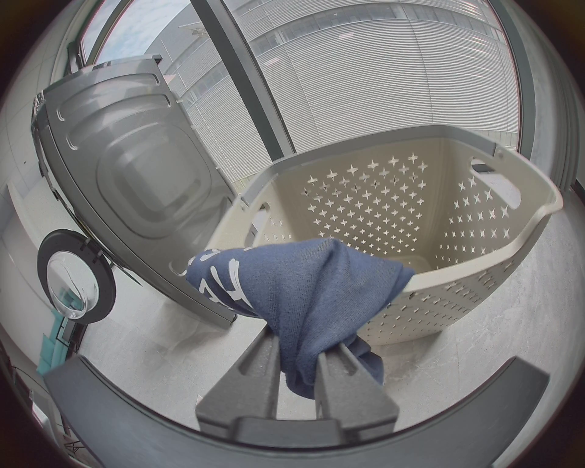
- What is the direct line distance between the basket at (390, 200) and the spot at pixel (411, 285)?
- 265 millimeters
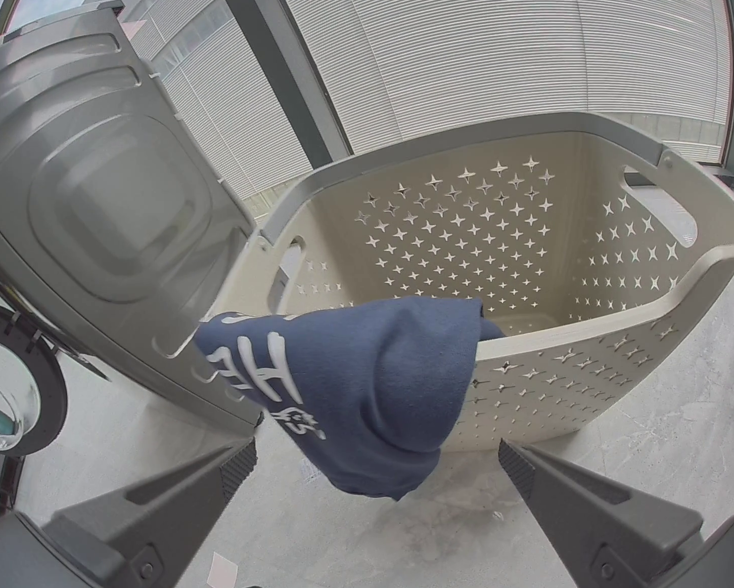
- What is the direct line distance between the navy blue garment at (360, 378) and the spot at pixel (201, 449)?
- 652 millimeters
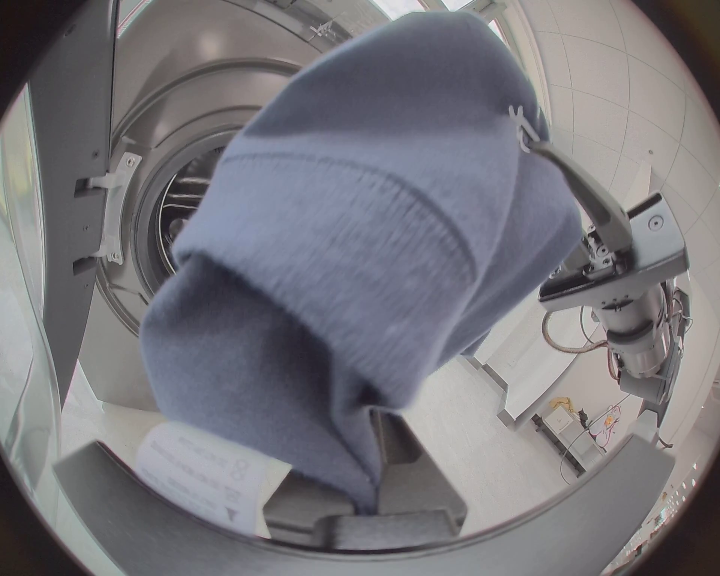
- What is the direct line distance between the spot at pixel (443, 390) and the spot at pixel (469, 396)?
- 365 millimeters
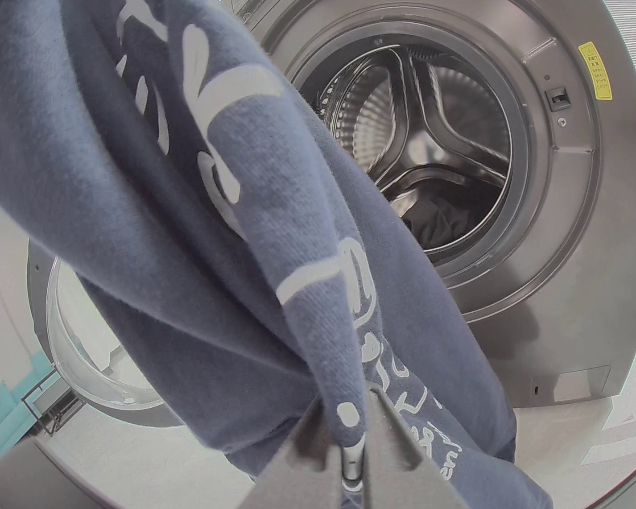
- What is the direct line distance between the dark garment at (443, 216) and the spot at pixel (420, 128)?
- 228 millimeters
